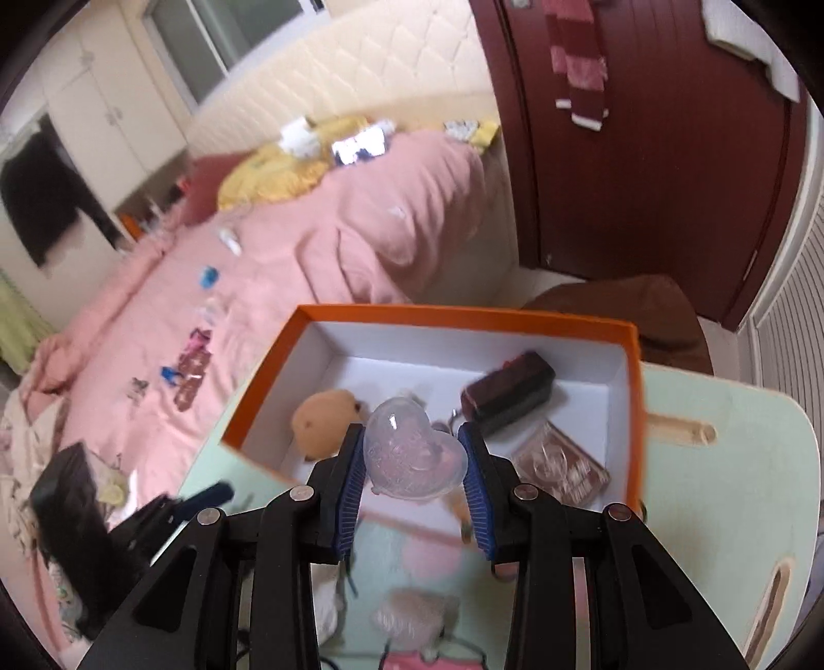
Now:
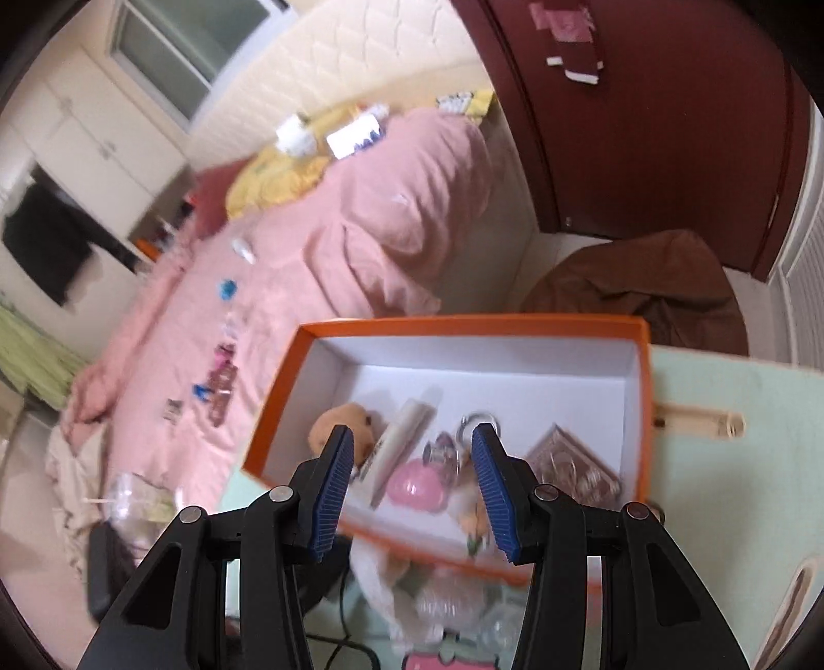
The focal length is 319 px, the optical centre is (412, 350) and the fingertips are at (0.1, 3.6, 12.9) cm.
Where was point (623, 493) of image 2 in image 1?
[612, 481]
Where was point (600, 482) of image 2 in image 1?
[590, 472]
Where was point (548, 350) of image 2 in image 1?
[541, 348]
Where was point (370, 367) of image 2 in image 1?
[359, 359]
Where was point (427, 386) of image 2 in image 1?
[416, 380]
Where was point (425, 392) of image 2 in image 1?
[415, 386]
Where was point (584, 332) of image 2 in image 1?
[578, 331]
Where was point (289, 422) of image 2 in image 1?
[272, 405]
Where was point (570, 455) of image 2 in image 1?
[560, 447]
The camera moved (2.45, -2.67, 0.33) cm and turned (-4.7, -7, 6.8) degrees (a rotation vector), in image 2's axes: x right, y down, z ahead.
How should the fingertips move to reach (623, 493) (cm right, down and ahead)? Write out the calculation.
Match in image 1: (612, 481)
Lens distortion: too large to triangulate
Depth ~ 12.6 cm
Right of the camera ~ 10.9 cm
Down from the camera ~ 7.4 cm
From the fingertips = (right, down, depth) - fingertips = (10.9, 7.4, 12.6) - (0.1, 3.6, 12.9) = (10.8, 3.8, -0.3) cm
Between the fingers? no
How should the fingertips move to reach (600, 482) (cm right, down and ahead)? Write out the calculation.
Match in image 1: (590, 472)
Lens distortion: too large to triangulate
Depth ~ 13.8 cm
Right of the camera ~ 10.1 cm
Down from the camera ~ 7.0 cm
From the fingertips = (right, down, depth) - fingertips = (10.1, 7.0, 13.8) - (0.1, 3.6, 12.9) = (10.0, 3.4, 0.9) cm
Between the fingers? no
